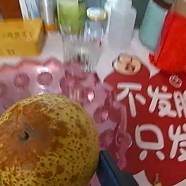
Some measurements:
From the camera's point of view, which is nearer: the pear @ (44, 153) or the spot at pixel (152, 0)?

the pear @ (44, 153)

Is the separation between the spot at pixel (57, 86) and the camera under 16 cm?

nope

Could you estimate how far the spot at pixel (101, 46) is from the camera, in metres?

0.49 m

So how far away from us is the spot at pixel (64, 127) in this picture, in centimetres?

9 cm

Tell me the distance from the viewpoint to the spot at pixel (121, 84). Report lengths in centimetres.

41 cm

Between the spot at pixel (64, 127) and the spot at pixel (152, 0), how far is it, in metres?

0.46 m

